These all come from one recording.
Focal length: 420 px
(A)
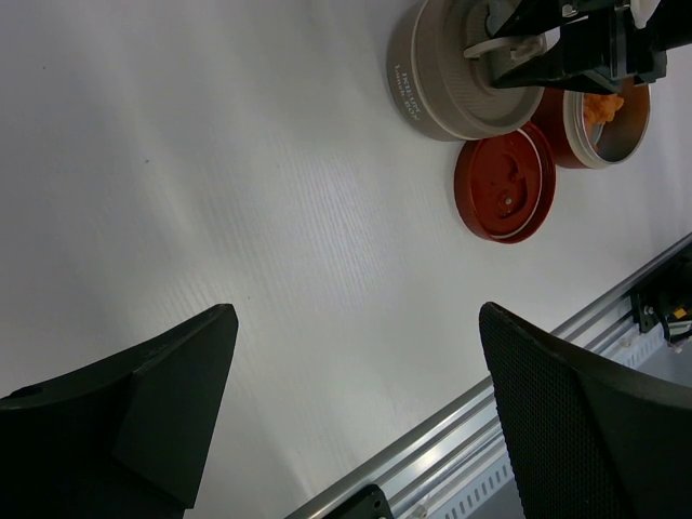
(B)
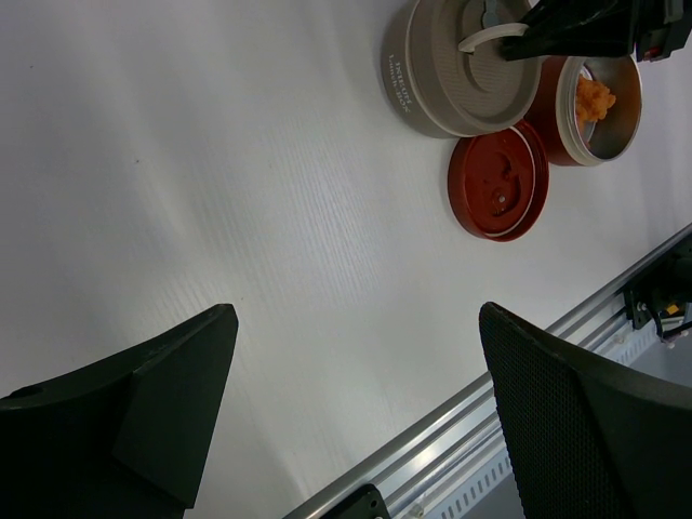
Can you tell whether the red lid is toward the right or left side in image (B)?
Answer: right
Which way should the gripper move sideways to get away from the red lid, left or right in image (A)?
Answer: left
